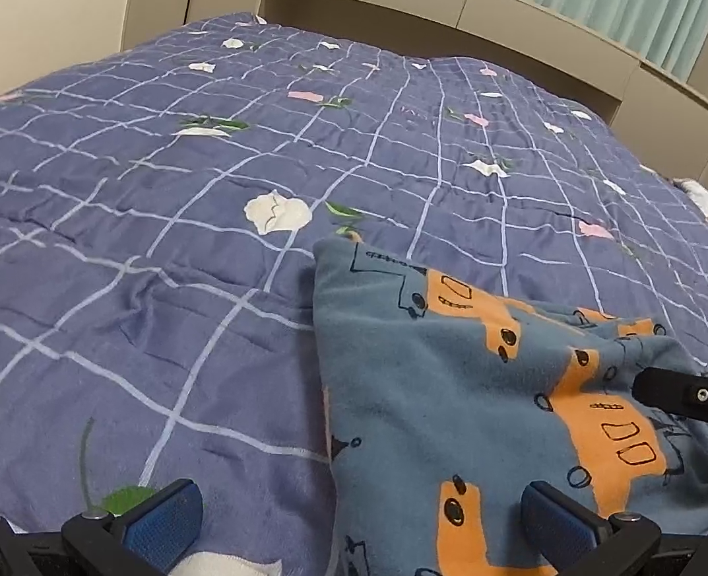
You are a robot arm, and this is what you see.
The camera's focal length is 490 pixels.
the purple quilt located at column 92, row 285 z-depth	21 centimetres.
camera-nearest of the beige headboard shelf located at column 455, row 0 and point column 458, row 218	Point column 458, row 218.
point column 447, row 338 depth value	18 centimetres.
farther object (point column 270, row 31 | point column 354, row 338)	Point column 270, row 31.
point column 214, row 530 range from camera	13 centimetres.
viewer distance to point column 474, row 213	39 centimetres.
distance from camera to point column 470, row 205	41 centimetres.
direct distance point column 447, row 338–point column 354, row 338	3 centimetres.
